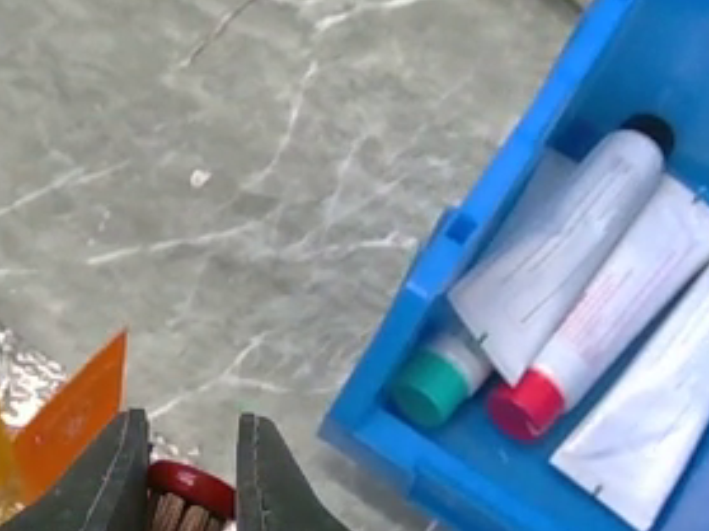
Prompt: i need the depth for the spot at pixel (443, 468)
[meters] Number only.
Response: 0.380

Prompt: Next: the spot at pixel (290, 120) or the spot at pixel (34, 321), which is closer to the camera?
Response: spot at pixel (34, 321)

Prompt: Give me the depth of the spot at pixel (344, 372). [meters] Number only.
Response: 0.450

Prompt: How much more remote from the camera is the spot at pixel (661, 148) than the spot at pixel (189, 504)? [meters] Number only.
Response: 0.376

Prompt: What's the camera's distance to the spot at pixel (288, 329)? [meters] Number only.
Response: 0.455

